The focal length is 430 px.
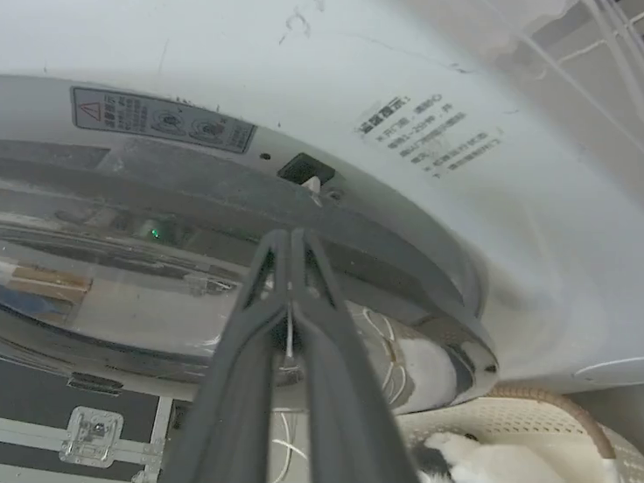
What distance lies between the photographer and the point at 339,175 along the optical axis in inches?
7.00

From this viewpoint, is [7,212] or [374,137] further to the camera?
[374,137]

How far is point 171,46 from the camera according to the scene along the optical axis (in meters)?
0.13

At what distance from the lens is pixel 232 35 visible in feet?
0.40

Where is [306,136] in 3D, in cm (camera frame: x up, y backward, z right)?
(3.9, -15.9, -0.6)

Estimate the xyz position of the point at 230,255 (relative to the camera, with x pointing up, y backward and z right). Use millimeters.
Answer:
(-4, -140, -30)

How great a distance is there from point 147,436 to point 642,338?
1.15 meters

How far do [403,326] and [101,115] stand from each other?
0.15 m

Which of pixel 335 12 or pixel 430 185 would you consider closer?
pixel 335 12

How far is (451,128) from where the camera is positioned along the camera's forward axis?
0.503ft

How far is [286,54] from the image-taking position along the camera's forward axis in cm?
12.8

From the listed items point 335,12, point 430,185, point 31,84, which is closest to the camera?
point 335,12

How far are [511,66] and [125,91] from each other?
0.13m

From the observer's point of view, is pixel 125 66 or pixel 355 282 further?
pixel 355 282

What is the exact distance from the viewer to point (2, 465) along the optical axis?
3.253 feet

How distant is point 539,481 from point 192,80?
1.612 feet

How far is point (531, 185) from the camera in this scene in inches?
7.06

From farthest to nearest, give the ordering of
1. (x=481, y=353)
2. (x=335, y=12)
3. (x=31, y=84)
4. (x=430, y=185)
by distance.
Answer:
1. (x=481, y=353)
2. (x=430, y=185)
3. (x=31, y=84)
4. (x=335, y=12)

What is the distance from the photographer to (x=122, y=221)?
0.421ft

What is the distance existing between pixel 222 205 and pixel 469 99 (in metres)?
0.09

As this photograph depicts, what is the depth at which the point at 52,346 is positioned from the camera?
424 mm

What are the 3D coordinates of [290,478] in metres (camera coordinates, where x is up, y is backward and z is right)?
(-0.473, -0.880, -0.064)
